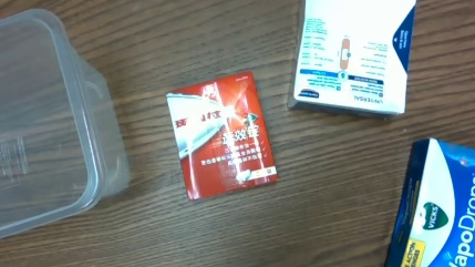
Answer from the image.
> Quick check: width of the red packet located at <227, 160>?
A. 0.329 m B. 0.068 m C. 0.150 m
B.
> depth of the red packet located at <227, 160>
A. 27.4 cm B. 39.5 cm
A.
